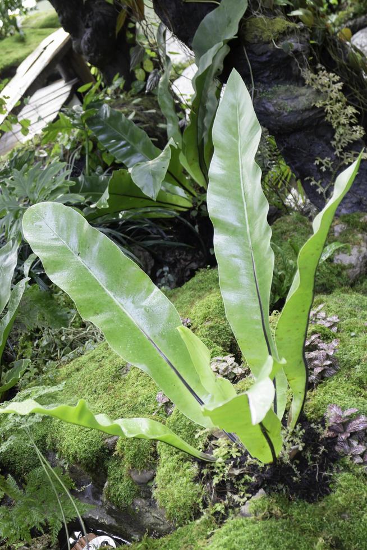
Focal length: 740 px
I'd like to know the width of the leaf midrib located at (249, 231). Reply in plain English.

In reality, the leaf midrib located at (249, 231) is 0.5cm wide.

